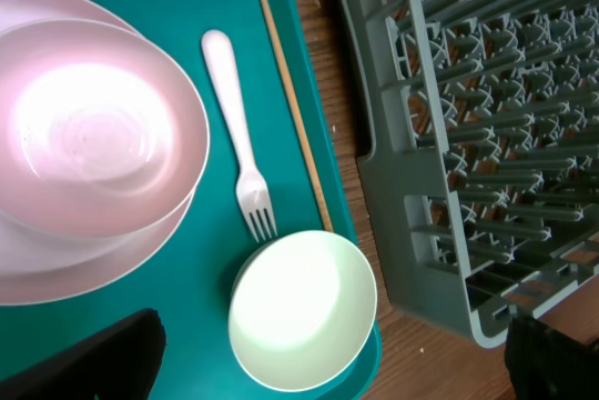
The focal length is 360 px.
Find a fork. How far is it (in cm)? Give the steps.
Position in the image: (252, 189)
Endpoints: (212, 30), (263, 238)
Size in the image = √((263 - 212)² + (238 - 30)²) = 214 px
True size ≈ 15.9 cm
Depth = focal length × true size / size in the image = 360 × 15.9 / 214 = 26.7 cm
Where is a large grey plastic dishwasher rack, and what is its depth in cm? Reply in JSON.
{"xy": [520, 89], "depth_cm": 37.7}
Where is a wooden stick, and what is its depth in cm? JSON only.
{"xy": [284, 71], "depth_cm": 29.0}
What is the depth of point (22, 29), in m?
0.182
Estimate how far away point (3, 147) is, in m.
0.206
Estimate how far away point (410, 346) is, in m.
0.375
